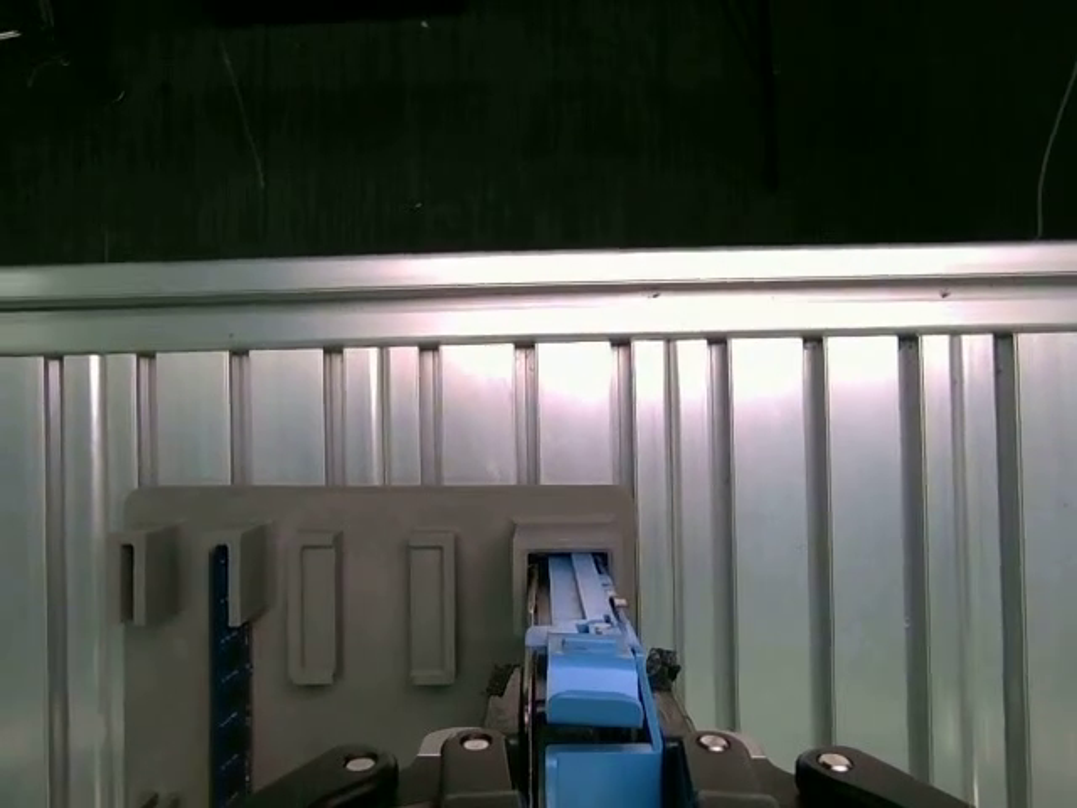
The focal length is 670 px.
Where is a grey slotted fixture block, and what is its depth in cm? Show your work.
Pixel: (431, 547)
Edges: (431, 532), (431, 684)
Size in the image = 684 - 532 = 152 px
Physical size ≈ 5.8 cm
Distance = focal length * physical size / size in the image = 670 * 5.8 / 152 = 25.6 cm
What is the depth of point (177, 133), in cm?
107.4
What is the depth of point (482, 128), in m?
1.073
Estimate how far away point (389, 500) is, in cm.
26.5
